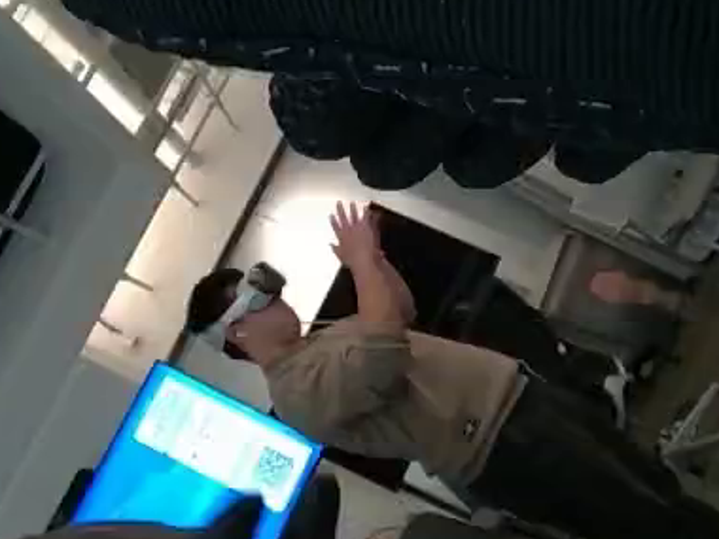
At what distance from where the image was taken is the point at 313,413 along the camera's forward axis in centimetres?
139.2

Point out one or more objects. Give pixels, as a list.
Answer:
- person (415,396)

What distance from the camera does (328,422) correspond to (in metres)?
1.404

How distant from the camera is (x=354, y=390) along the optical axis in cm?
137.4

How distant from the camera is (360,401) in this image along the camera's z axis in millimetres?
1385

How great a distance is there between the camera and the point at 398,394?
4.683 feet

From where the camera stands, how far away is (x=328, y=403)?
1.382 meters

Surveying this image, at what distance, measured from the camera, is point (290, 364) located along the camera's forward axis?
1456 millimetres
